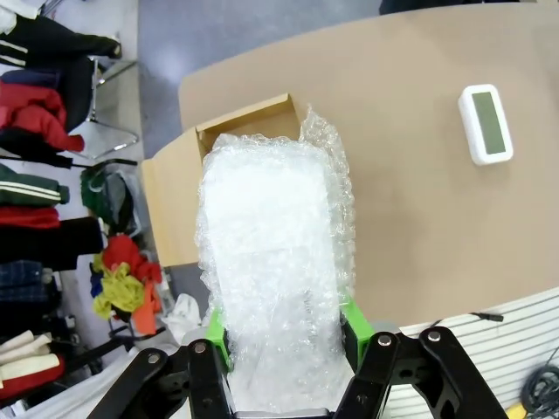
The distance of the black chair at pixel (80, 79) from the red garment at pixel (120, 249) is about 39.0in.
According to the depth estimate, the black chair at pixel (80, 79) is 55.7in from the camera.
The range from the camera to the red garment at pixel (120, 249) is 62.1in.
